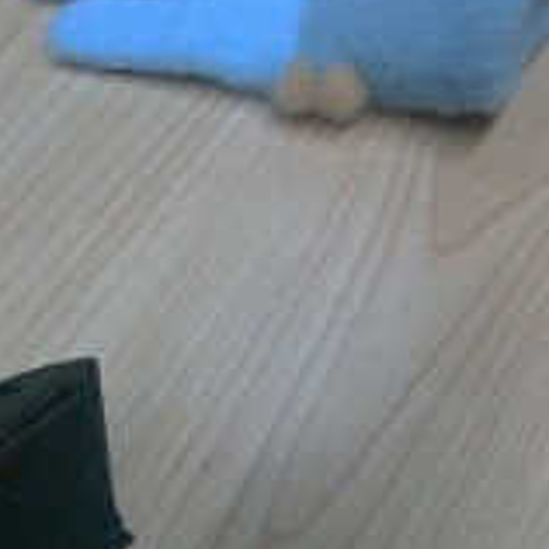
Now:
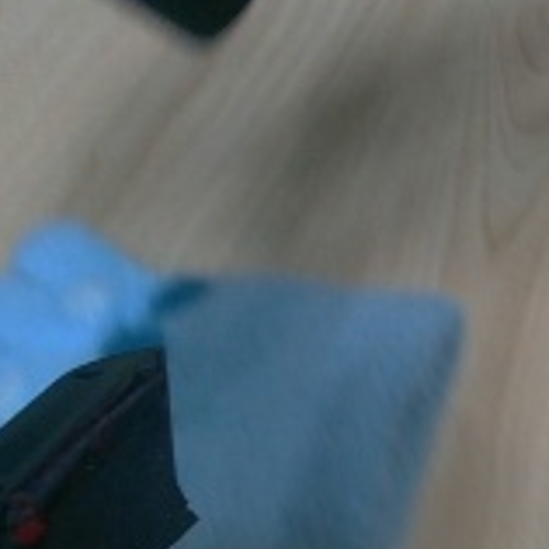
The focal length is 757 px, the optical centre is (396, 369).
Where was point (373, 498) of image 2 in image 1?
[507, 0]
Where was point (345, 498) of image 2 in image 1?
out of view
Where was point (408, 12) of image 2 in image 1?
out of view
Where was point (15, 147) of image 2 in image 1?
out of view
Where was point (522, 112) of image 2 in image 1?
out of view
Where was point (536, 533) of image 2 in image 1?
out of view
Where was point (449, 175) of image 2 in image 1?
out of view
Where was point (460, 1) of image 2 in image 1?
out of view
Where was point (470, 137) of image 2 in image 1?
out of view
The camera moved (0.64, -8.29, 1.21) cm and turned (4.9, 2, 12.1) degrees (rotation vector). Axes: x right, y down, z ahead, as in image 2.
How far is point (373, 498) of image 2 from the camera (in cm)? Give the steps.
Same point in image 1: (507, 0)
Lens distortion: small
With the camera's turn undone = (507, 0) rotated by (-4.9, -2, -12.1) degrees = (407, 66)
Disparity in y = 66 - 498 = -432 px
Pixels from centre = 66 - 369 = -303 px
Depth = (focal length * move down - pixels from centre * move ahead) / disparity = (757 * (-8.29) - (-303) * 1.21) / (-432) = (-6275.53 - (-366.63)) / (-432) = -5908.9 / (-432) = 13.7 cm
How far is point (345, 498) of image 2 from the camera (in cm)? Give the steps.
Same point in image 1: out of view, so can't triangulate
Estimated depth ~ 13.7 cm
